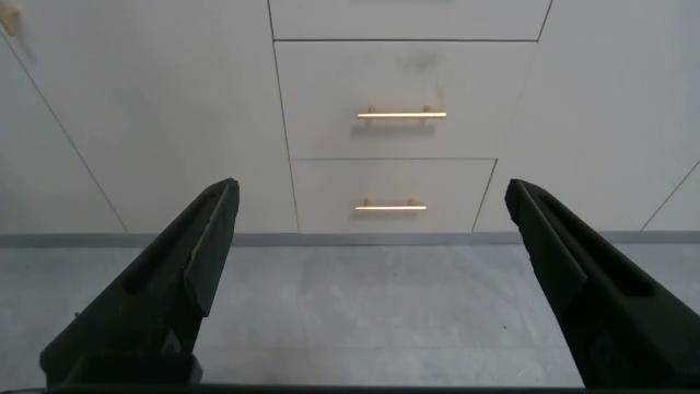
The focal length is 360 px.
What is the maximum extent of the drawer at pixel [443, 184]? Give it in mm. Number only.
398
Quick one: depth of the gold handle at pixel [429, 114]? Give it in mm. Number only.
601
